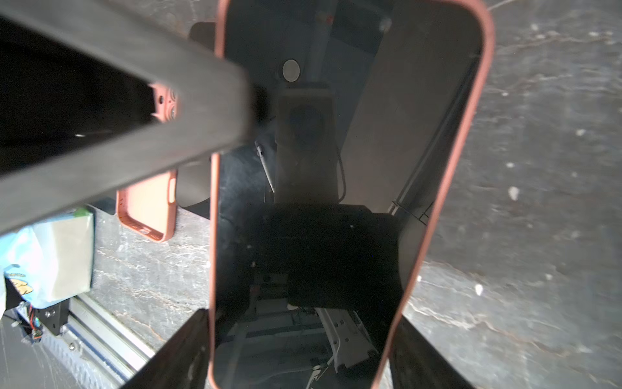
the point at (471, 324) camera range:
13.8cm
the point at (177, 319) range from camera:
23.1cm
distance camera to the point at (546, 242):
12.2cm
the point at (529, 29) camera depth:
11.5cm
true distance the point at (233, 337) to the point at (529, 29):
20.1cm
